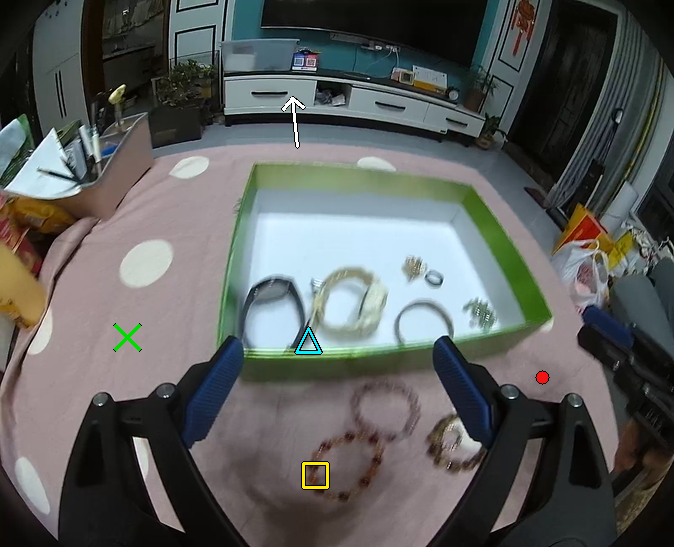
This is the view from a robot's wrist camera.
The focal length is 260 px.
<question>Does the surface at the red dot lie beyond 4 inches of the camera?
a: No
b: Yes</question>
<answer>b</answer>
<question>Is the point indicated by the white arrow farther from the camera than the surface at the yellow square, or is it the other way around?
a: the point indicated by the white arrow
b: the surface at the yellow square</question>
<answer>a</answer>
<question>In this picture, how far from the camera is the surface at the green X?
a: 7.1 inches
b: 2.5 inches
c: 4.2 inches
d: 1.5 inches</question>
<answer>a</answer>
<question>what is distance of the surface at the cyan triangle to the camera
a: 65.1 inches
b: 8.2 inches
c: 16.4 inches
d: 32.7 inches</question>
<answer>b</answer>
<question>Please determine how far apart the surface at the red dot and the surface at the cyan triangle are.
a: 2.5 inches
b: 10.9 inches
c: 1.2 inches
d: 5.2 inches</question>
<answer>b</answer>
